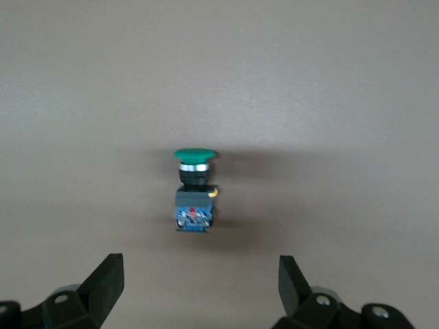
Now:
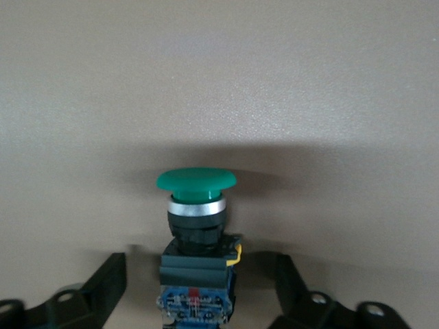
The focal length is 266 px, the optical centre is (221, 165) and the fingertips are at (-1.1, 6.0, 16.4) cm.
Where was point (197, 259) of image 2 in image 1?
[194, 192]
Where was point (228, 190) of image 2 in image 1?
[210, 160]
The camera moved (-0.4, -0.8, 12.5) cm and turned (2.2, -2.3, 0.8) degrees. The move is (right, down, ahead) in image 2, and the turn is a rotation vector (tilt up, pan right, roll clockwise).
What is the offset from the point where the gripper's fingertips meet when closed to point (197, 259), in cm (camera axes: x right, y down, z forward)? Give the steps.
In image 1: (194, 192)
Lens distortion: small
With the camera's turn undone = (194, 192) rotated by (-2.2, 2.3, -0.8) degrees = (205, 203)
Shift in y = 203 - 259 = -56 px
Pixels from centre = 203 - 165 = 38 px
Depth = (focal length * move down - pixels from centre * move ahead) / shift = (266 * (-0.8) - 38 * 12.5) / (-56) = (-212.8 - 475) / (-56) = -687.8 / (-56) = 12.3 cm
Right of the camera = (x - centre x) * depth / focal length = (197 - 221) * 12.3 / 266 = -1.1 cm
Down from the camera = (y - centre y) * depth / focal length = (259 - 165) * 12.3 / 266 = 4.3 cm
Offset = (right, down, depth) - fingertips = (-1.1, 4.3, 12.3) - (-1.1, 6.0, 16.4) = (0.0, -1.7, -4.1) cm
Between the fingers? no
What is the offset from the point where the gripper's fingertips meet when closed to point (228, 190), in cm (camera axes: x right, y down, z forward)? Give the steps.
In image 1: (210, 160)
Lens distortion: small
With the camera's turn undone = (210, 160) rotated by (-2.2, 2.3, -0.8) degrees = (221, 170)
Shift in y = 170 - 190 = -20 px
Pixels from centre = 170 - 165 = 5 px
Depth = (focal length * move down - pixels from centre * move ahead) / shift = (266 * (-0.8) - 5 * 12.5) / (-20) = (-212.8 - 62.5) / (-20) = -275.3 / (-20) = 13.8 cm
Right of the camera = (x - centre x) * depth / focal length = (228 - 221) * 13.8 / 266 = 0.4 cm
Down from the camera = (y - centre y) * depth / focal length = (190 - 165) * 13.8 / 266 = 1.3 cm
Offset = (right, down, depth) - fingertips = (0.4, 1.3, 13.8) - (-1.1, 6.0, 16.4) = (1.5, -4.7, -2.6) cm
Between the fingers? no
